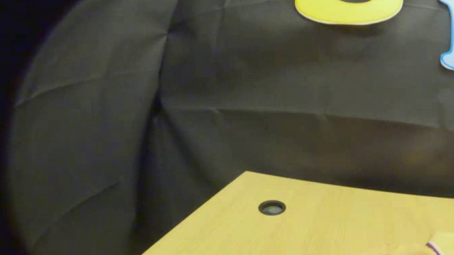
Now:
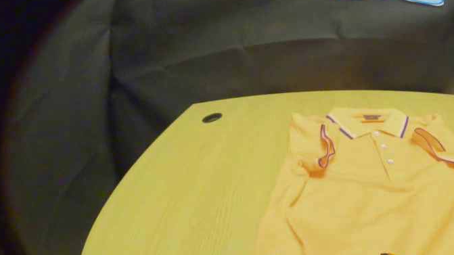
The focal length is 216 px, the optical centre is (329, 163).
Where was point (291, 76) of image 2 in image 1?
[377, 165]
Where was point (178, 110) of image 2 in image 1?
[229, 173]
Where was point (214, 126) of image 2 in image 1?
[275, 222]
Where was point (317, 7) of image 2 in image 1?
[421, 80]
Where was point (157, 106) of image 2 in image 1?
[203, 157]
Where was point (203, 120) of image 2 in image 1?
[261, 207]
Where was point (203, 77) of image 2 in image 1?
[266, 140]
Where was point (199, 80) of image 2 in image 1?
[261, 141]
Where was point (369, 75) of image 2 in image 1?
out of view
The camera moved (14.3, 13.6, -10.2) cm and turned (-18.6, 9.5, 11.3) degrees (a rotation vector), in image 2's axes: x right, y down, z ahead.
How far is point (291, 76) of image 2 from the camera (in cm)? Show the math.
Same point in image 1: (377, 165)
Lens distortion: too large to triangulate
Depth ~ 66.9 cm
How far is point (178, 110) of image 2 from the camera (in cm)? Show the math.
Same point in image 1: (229, 173)
Lens distortion: too large to triangulate
Depth ~ 68.5 cm
